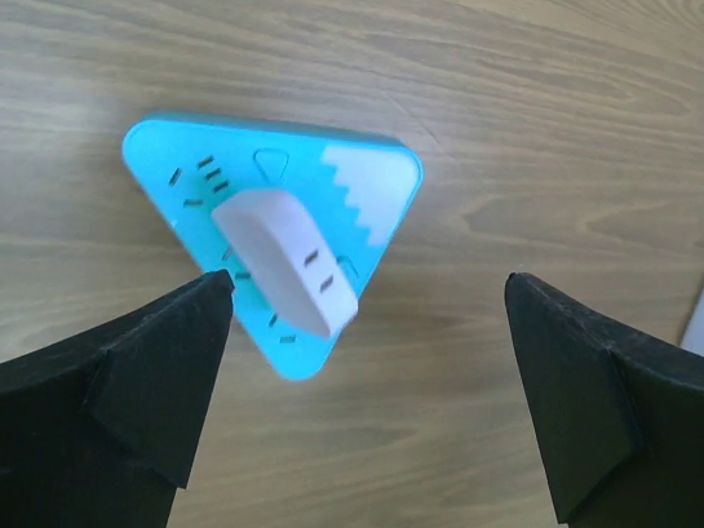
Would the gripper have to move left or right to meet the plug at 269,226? left
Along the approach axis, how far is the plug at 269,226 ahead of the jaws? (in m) 0.033 m
